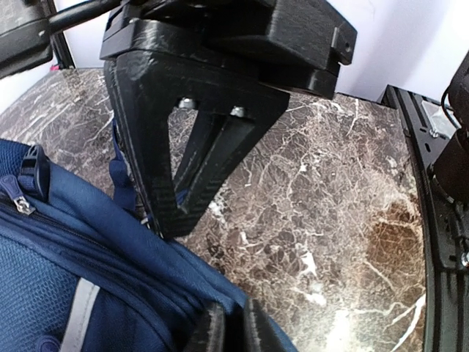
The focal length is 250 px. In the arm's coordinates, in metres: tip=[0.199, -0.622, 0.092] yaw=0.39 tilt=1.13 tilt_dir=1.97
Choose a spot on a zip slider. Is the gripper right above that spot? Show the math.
Zip slider: at (9, 182)
Where the gripper would land: (234, 310)
Offset right in the picture ≈ -0.153 m
Offset up in the picture ≈ 0.062 m
Picture right, in the arm's axes = (cos(yaw), sin(yaw)) = (cos(0.39), sin(0.39)) = (0.925, 0.380)
Picture up, in the arm's axes = (-sin(yaw), cos(yaw)) = (-0.380, 0.925)
Move = offset right * picture right + offset up * picture up = -0.153 * (0.925, 0.380) + 0.062 * (-0.380, 0.925) = (-0.165, -0.001) m
New position = tip + move = (0.199, -0.622) + (-0.165, -0.001) = (0.034, -0.623) m
Length of the move = sqrt((-0.165)^2 + (-0.001)^2) = 0.165 m
Lined up (within 0.02 m)? 0.165 >= 0.02, so no
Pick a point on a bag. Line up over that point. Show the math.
Bag: at (91, 282)
Where the gripper would land: (234, 310)
Offset right in the picture ≈ -0.060 m
Offset up in the picture ≈ 0.006 m
Picture right, in the arm's axes = (cos(yaw), sin(yaw)) = (cos(0.39), sin(0.39)) = (0.925, 0.380)
Picture up, in the arm's axes = (-sin(yaw), cos(yaw)) = (-0.380, 0.925)
Move = offset right * picture right + offset up * picture up = -0.060 * (0.925, 0.380) + 0.006 * (-0.380, 0.925) = (-0.058, -0.017) m
New position = tip + move = (0.199, -0.622) + (-0.058, -0.017) = (0.141, -0.639) m
Length of the move = sqrt((-0.058)^2 + (-0.017)^2) = 0.060 m
Lined up already (within 0.02 m)? 0.060 >= 0.02, so no
